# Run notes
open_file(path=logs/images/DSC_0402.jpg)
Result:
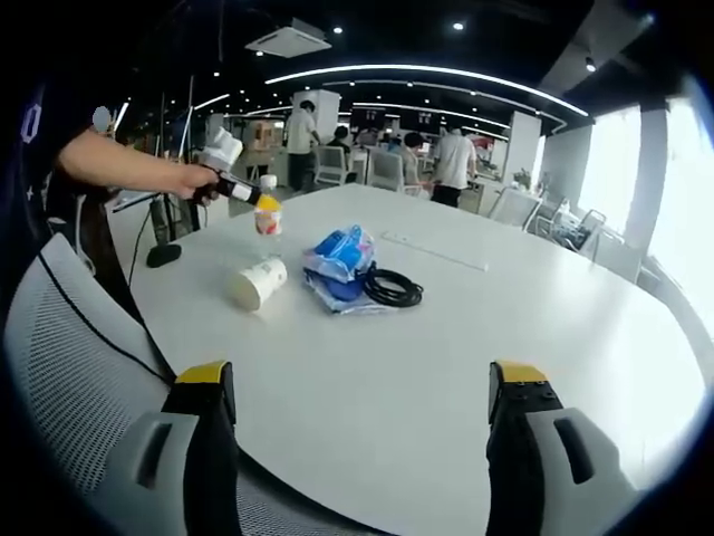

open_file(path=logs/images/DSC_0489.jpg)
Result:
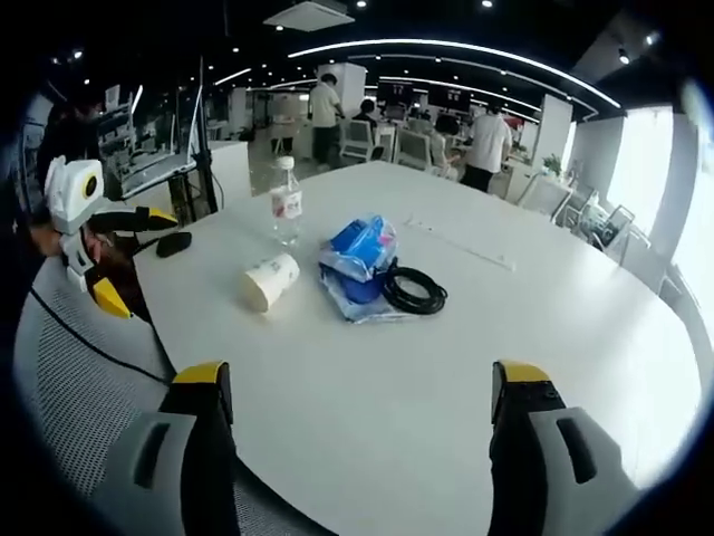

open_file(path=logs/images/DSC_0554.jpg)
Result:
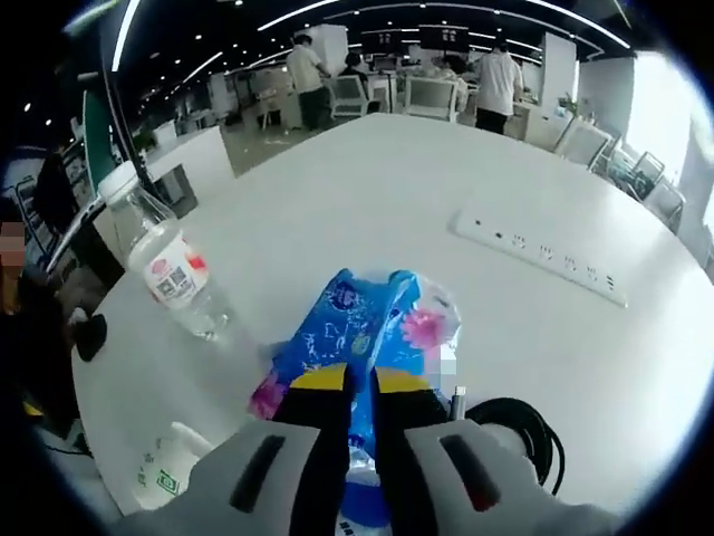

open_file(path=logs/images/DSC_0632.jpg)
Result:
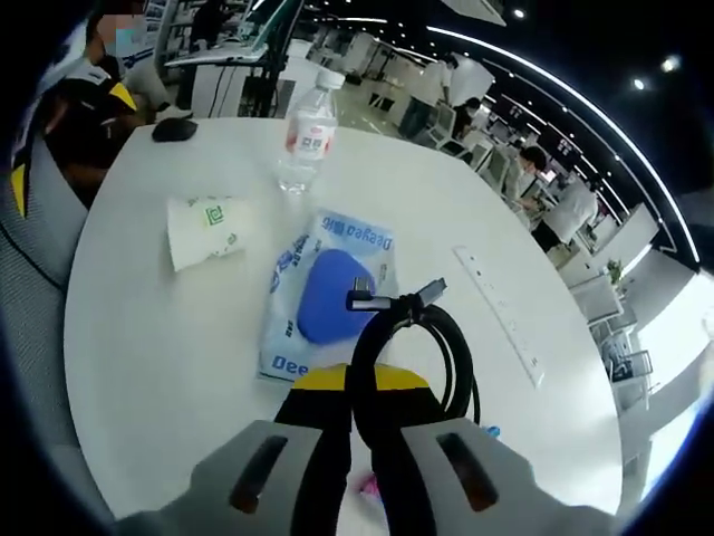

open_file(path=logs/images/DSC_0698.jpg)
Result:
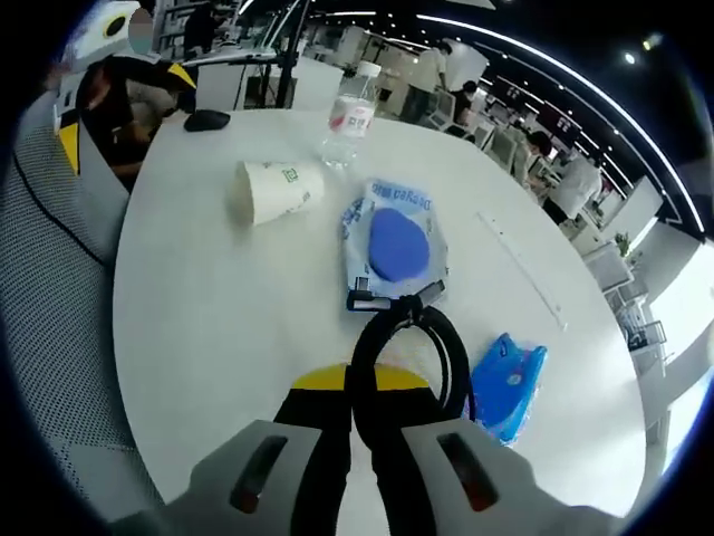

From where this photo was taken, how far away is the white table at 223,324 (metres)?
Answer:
about 0.160 meters
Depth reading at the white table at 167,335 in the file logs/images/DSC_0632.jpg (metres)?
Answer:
about 0.144 meters
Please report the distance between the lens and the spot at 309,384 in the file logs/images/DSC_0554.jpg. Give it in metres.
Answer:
about 0.086 meters
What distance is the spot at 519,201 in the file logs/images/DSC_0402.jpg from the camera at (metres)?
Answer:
about 1.355 meters
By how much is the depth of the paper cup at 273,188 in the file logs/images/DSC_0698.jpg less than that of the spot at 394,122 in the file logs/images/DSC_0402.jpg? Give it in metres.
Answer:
2.805 meters
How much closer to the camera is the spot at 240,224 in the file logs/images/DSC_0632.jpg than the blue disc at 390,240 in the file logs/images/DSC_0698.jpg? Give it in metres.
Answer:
0.069 meters
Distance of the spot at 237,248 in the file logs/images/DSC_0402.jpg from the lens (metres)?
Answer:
about 0.510 meters
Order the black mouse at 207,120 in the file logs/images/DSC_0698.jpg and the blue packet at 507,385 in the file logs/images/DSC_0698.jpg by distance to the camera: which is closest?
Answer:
the blue packet
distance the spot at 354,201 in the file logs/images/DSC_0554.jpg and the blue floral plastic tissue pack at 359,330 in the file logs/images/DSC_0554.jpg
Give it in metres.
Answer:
about 0.240 meters
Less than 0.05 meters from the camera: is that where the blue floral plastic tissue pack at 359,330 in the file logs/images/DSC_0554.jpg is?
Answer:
nope
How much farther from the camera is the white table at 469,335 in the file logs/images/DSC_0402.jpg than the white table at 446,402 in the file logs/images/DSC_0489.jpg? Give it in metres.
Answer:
0.106 meters
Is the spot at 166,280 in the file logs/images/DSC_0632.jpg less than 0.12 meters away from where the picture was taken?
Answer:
nope
